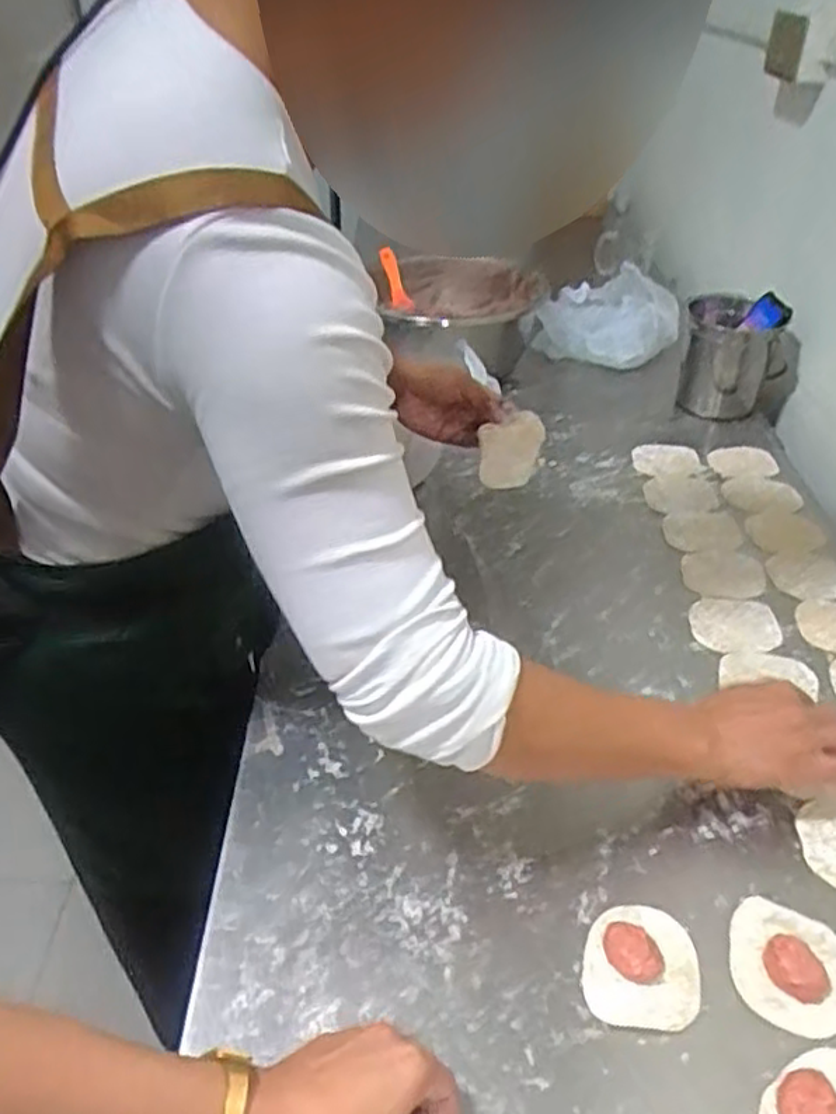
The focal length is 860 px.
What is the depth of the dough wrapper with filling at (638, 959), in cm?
55.5
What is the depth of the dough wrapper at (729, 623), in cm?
83.2
